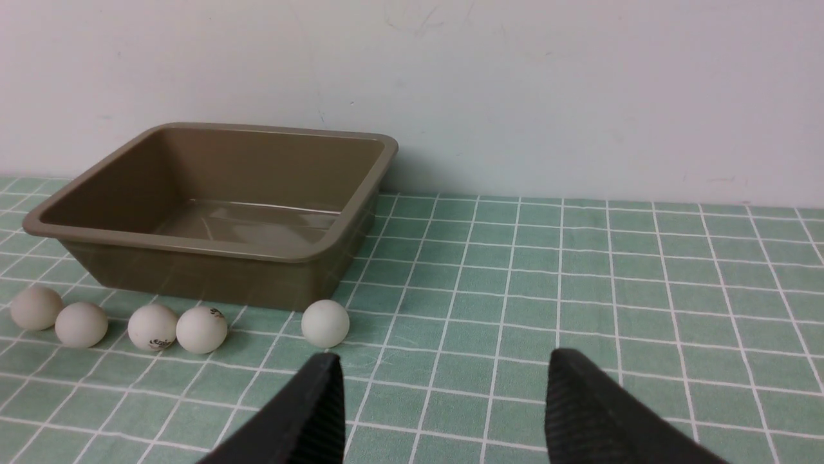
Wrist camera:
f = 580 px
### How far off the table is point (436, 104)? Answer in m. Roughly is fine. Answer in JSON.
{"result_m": 0.11}

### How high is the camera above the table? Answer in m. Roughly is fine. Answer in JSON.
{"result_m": 0.36}

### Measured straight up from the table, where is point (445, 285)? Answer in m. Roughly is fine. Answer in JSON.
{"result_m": 0.00}

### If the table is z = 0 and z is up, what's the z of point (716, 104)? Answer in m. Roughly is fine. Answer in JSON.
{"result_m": 0.11}

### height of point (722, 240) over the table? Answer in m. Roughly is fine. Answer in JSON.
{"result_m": 0.00}

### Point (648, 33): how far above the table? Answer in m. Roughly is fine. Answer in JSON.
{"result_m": 0.18}

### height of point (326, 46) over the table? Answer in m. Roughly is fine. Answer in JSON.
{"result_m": 0.18}

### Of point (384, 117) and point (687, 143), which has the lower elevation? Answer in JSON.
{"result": "point (687, 143)"}

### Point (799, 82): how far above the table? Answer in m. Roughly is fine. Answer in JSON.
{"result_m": 0.14}

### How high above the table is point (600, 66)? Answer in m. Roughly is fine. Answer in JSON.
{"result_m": 0.15}

